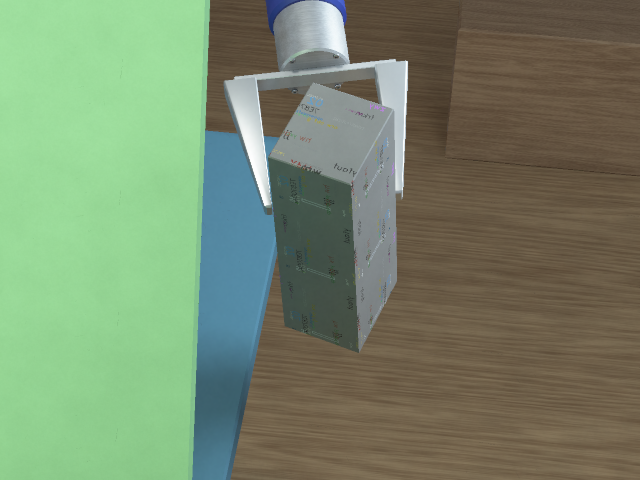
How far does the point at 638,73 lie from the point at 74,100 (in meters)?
2.666

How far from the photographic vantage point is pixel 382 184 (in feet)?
4.735

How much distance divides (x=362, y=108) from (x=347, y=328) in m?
0.193

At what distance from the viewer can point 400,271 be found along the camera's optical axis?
330.4cm

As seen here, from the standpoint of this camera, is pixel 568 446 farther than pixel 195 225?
Yes

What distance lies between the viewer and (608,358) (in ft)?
10.222

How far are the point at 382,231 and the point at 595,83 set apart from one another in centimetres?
213.5

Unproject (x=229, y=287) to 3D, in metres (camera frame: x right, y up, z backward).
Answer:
(-0.076, -0.040, -1.690)

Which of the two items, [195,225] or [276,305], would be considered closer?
[195,225]

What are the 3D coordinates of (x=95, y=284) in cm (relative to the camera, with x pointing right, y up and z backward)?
(-11.4, -2.3, -102.3)

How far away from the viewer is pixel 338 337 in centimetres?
153.4

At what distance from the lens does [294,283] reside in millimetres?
1501

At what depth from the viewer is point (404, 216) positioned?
11.365 ft

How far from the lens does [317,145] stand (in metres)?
1.390

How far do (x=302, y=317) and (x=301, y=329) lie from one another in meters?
0.018

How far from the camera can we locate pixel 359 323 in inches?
59.50

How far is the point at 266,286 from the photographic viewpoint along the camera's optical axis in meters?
1.700

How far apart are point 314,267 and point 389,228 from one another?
0.070 m

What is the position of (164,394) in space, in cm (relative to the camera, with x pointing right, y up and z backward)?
(-8.1, -8.1, -105.3)

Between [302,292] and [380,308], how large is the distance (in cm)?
7.9

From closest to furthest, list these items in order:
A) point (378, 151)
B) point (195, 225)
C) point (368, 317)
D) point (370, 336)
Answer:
1. point (195, 225)
2. point (378, 151)
3. point (368, 317)
4. point (370, 336)

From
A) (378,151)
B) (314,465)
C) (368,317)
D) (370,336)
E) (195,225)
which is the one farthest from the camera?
(370,336)

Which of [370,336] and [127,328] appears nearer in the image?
[127,328]
